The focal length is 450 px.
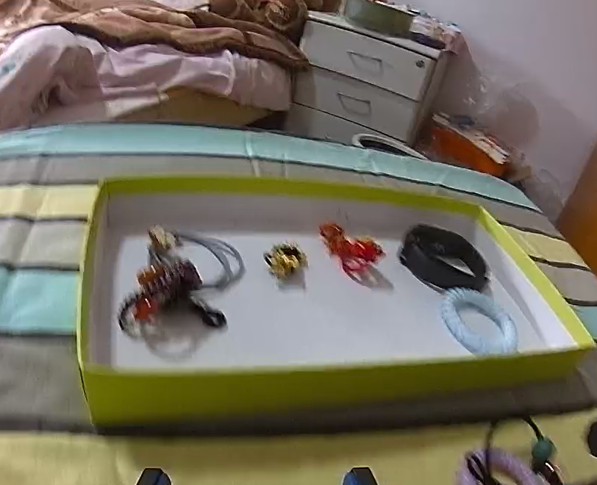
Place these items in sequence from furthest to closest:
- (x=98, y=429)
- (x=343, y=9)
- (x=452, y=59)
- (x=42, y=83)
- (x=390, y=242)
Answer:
(x=452, y=59), (x=343, y=9), (x=42, y=83), (x=390, y=242), (x=98, y=429)

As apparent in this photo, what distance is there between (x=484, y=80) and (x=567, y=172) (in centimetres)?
46.4

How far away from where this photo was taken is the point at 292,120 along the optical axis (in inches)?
56.09

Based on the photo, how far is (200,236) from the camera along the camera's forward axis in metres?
0.270

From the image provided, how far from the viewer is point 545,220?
1.541 feet

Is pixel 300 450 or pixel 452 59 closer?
pixel 300 450

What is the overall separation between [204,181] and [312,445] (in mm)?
172

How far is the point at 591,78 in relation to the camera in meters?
1.342

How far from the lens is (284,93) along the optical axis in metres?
1.314

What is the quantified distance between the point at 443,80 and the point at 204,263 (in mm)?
1544

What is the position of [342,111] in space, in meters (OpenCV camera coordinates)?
(0.138, -0.409, 1.352)

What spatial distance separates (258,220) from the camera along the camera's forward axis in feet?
0.970

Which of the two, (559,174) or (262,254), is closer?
(262,254)

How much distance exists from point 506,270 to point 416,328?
0.382 feet

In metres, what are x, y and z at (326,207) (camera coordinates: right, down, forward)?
(0.019, -0.024, 0.309)

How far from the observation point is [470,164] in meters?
1.466

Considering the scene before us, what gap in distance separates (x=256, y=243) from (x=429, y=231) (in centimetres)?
12.3

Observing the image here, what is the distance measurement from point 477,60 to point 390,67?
0.505 meters

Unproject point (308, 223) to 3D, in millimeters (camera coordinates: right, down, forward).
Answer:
(7, -13, 308)

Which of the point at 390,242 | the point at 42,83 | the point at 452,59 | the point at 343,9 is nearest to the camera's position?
the point at 390,242

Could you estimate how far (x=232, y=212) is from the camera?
11.32 inches

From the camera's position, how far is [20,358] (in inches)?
6.61

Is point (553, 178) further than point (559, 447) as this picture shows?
Yes
